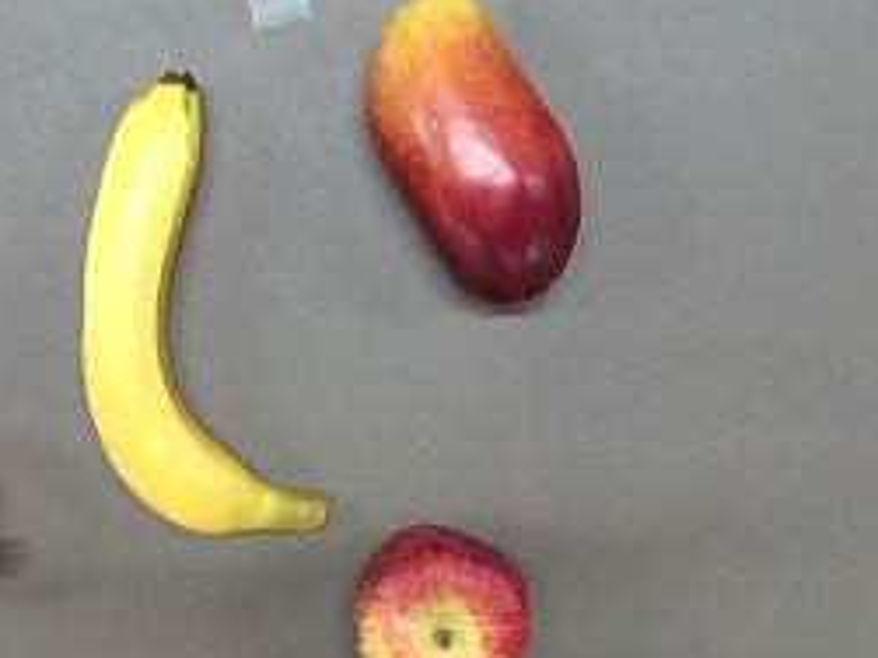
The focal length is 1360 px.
Which side of the banana would I tap, left or right as seen in the image, to move it closer to the elongated red-yellow fruit at (473, 152)?
A) left
B) right

A)

If a cloth is pulled across the picture starting from the right edge, which gets covered first: the banana or the apple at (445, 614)?
A) the apple
B) the banana

A)

Rotate this image 180 degrees: would the apple then appear higher than the elongated red-yellow fruit at (473, 152)?
A) yes
B) no

A)

